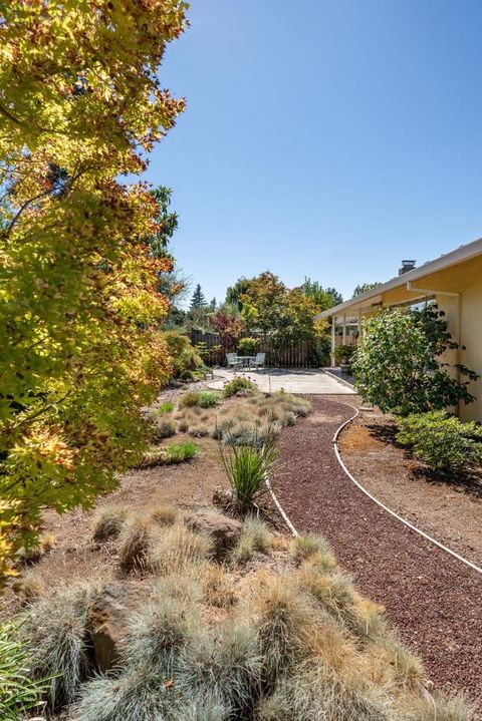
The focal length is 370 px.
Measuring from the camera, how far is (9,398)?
149 cm

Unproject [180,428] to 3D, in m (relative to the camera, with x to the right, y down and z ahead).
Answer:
(-1.29, 1.45, 7.83)

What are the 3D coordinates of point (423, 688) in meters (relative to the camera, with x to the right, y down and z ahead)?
(0.95, 1.71, 1.93)

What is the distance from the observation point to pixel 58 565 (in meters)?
3.15

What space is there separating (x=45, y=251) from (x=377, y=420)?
8.44 metres

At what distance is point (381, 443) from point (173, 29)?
6.63 meters

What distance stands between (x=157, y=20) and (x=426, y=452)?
5.56 metres

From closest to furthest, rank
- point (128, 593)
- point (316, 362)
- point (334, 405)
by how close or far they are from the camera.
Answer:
1. point (128, 593)
2. point (334, 405)
3. point (316, 362)

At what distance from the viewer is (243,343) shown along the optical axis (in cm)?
2080

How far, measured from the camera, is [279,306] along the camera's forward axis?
20.8 meters

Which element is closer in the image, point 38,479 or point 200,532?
point 38,479

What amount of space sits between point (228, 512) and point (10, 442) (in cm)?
295

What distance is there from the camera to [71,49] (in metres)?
1.57

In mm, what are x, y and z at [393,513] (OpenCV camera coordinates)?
(1690, 1707, 4109)

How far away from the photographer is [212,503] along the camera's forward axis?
430 cm

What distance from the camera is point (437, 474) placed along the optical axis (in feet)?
17.4

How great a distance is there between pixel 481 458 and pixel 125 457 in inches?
223

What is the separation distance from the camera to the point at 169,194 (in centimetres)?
867

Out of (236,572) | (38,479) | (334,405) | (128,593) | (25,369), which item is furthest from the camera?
(334,405)

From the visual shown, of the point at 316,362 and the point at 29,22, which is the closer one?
the point at 29,22

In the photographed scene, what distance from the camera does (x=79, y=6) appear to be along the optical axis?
1406mm

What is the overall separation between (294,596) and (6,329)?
2.10 meters

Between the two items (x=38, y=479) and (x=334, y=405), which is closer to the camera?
(x=38, y=479)
